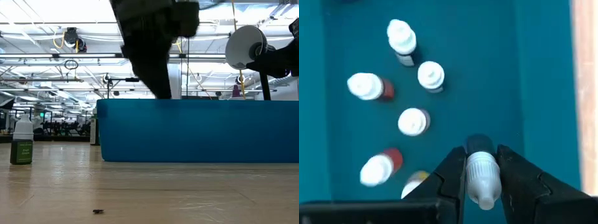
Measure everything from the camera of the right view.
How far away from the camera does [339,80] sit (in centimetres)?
18.8

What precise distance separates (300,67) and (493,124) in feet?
0.526

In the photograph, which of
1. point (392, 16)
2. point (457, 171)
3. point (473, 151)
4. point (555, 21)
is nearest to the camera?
point (457, 171)

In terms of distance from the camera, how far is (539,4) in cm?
17.7

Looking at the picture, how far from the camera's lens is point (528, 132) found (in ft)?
0.585

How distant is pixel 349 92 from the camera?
0.614ft

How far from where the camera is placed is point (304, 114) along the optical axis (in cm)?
16.6

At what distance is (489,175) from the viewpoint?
0.275 ft

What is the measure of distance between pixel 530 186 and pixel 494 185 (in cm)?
2.2

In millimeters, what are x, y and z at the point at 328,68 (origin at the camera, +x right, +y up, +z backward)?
(-103, 37, -187)

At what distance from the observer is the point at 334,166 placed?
0.186 metres

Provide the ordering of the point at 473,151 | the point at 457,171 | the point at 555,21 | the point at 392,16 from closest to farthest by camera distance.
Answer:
the point at 457,171 < the point at 473,151 < the point at 555,21 < the point at 392,16

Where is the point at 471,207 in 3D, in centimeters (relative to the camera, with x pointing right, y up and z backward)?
(2.1, -8.4, -18.4)

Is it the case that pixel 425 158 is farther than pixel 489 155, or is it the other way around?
pixel 425 158

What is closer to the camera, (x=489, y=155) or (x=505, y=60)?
(x=489, y=155)

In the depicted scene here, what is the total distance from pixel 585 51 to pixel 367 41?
7.58 inches

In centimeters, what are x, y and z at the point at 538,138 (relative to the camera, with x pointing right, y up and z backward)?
(7.4, -2.1, -16.9)

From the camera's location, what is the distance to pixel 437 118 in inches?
7.29

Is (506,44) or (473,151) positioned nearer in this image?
(473,151)

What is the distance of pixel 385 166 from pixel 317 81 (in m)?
0.095

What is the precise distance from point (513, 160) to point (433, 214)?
0.186ft

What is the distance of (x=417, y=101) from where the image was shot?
186 millimetres

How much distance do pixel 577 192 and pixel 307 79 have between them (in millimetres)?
192
